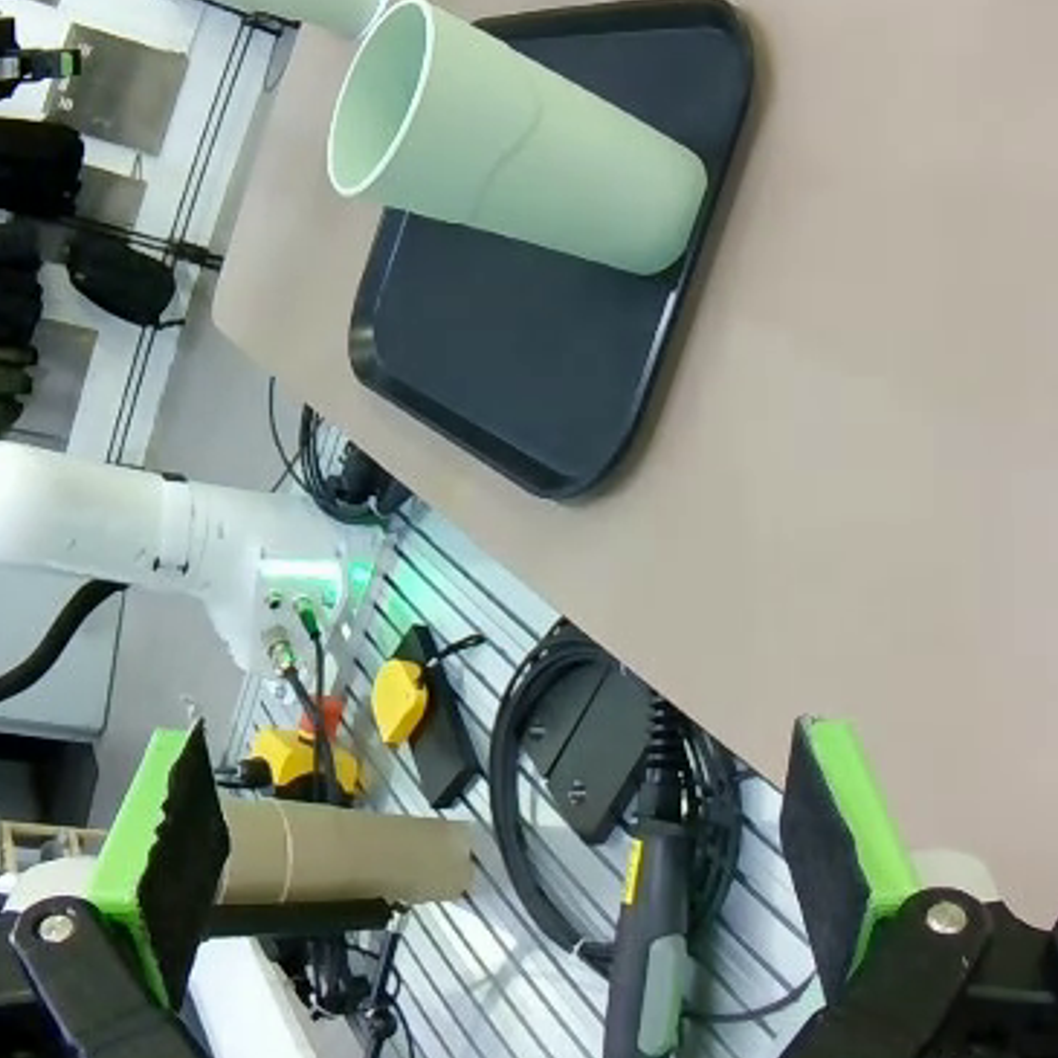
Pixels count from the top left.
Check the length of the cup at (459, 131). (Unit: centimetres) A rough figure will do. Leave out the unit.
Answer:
17
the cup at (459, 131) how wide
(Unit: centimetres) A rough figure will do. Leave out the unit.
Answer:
7
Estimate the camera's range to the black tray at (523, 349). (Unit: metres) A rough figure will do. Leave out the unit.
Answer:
0.58
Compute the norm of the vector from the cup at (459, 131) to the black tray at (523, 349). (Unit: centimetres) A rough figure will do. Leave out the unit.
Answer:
20
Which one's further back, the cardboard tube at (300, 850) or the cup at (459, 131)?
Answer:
cardboard tube
